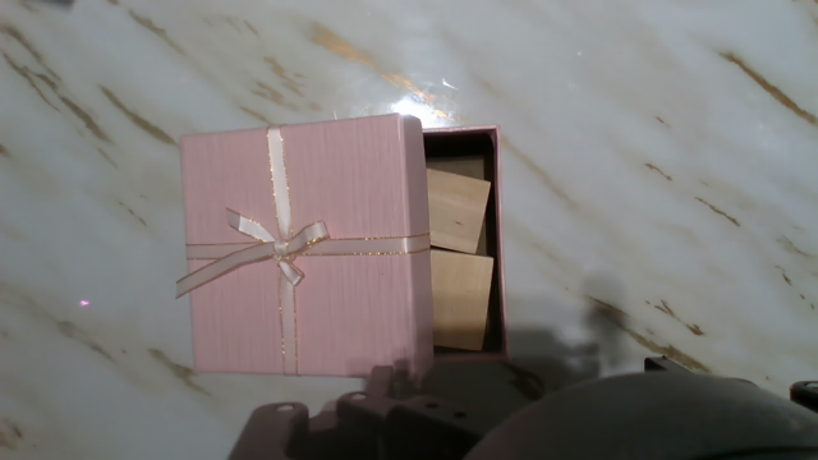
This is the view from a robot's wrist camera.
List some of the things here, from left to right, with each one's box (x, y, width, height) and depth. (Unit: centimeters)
- pink gift box: [180, 114, 253, 262]; 33.4 cm
- wooden block: [427, 169, 64, 85]; 37.6 cm
- wooden block: [427, 157, 59, 23]; 42.0 cm
- wooden block: [431, 249, 62, 101]; 36.6 cm

